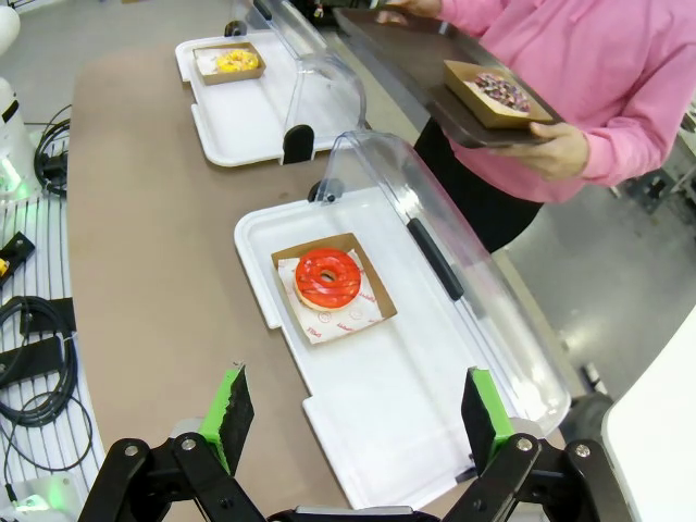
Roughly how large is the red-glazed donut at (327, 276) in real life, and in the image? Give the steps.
Actual span ≈ 8.8 cm
Edges: (295, 279), (360, 279)
Span in the image = 360 - 295 = 65 px
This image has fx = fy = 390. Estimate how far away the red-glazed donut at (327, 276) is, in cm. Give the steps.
Distance from the camera = focal length * actual span / span in the image = 390 * 8.8 / 65 = 52.8 cm
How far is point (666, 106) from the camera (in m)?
0.445
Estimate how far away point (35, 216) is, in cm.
64.1
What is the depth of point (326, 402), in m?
0.459
